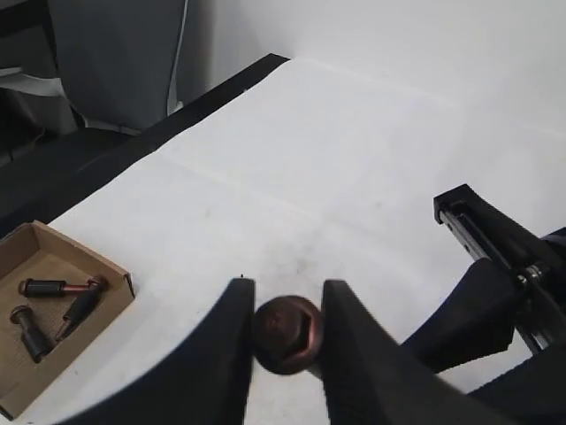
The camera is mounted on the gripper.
1. How far off is the surface at [205, 251] from whoever took this picture? Measure in mm. Return JSON.
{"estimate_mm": 523}
2. Which sits closer to the camera, the surface at [159, 79] or the surface at [123, 209], in this frame? Return JSON.
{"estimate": "surface at [123, 209]"}
3. From the viewpoint of this shot, is the surface at [274, 408] under 800 millimetres away? Return JSON.
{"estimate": true}
4. the depth at the surface at [61, 163]? Measure in mm. Return JSON.
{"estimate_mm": 1147}
5. what depth is the surface at [176, 105] at
Measure in mm. Return JSON.
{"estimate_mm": 1002}
